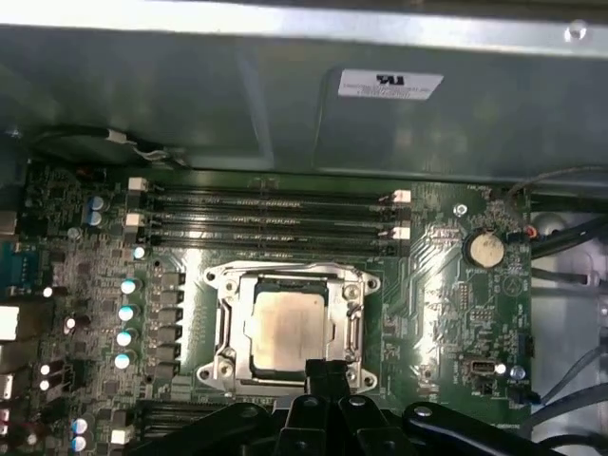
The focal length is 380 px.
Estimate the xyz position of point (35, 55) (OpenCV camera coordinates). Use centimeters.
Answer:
(-8.0, -5.3, 11.3)

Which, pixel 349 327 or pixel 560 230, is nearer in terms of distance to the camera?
pixel 349 327

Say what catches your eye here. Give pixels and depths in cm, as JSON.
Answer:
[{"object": "silvery cpu cover", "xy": [286, 275], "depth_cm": 21.5}, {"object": "coin battery", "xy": [484, 249], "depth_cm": 21.8}]

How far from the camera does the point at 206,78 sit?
0.399ft

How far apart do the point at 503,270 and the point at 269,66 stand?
7.36 inches

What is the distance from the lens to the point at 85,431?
0.672 ft

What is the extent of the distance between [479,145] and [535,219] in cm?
11.1

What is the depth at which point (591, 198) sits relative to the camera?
24.1 centimetres

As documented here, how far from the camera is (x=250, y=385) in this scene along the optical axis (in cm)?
21.3

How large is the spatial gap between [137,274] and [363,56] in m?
0.18

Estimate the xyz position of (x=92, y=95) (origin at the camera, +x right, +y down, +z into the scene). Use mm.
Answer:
(-79, -51, 140)

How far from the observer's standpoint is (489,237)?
0.22 meters

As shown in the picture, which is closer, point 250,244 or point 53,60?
point 53,60

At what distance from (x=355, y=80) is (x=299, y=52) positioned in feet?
0.07

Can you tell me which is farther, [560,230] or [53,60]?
[560,230]

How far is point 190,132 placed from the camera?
0.585 feet

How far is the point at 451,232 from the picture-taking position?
0.23m

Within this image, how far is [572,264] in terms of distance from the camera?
241 millimetres
